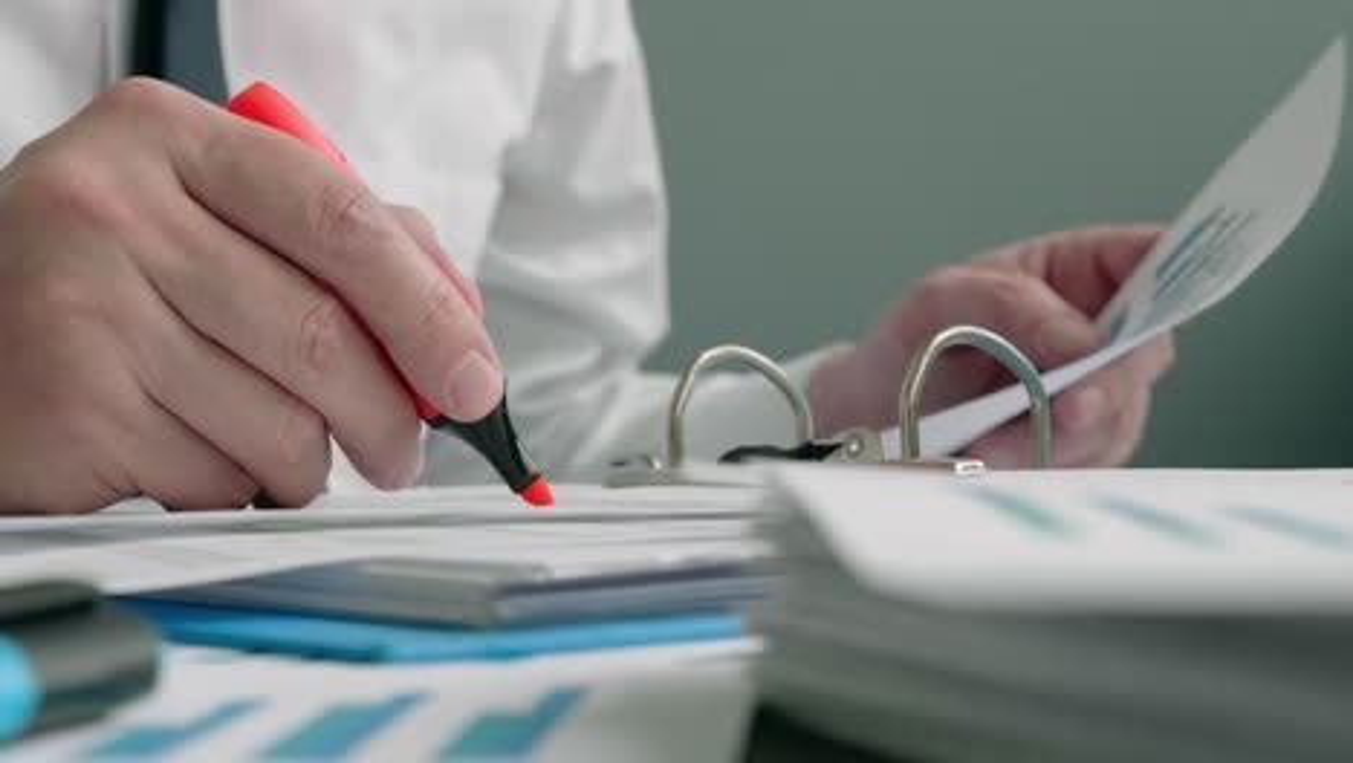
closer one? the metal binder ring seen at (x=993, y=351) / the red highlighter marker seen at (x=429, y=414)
red highlighter marker
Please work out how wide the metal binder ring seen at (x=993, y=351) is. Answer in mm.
42
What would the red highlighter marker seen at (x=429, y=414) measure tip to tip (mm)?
123
